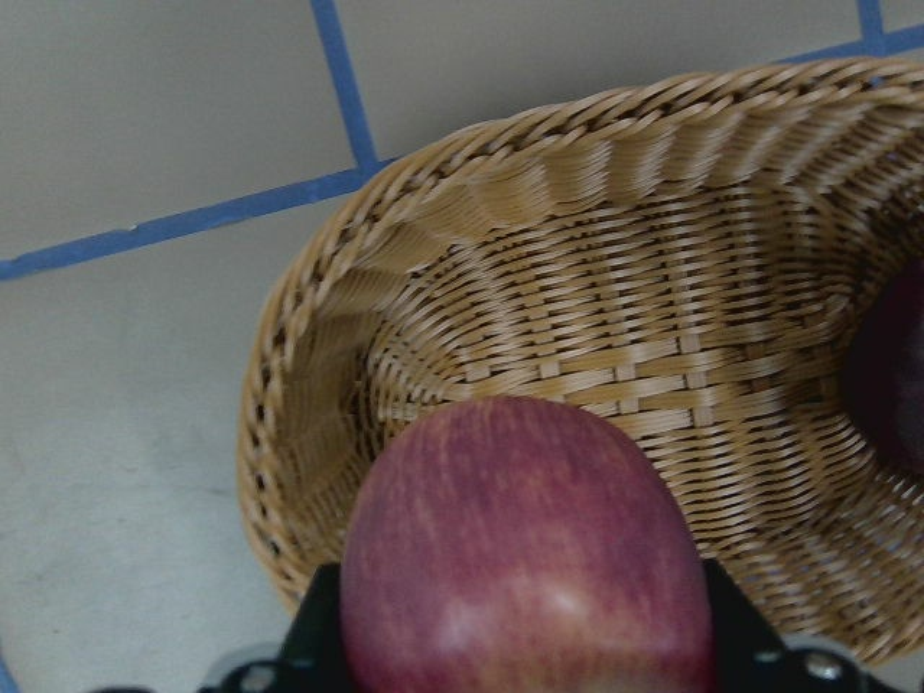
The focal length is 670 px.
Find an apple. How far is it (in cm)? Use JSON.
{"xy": [521, 556], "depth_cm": 12.0}
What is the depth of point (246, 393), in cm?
23.8
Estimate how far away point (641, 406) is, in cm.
30.4
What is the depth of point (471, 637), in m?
0.12
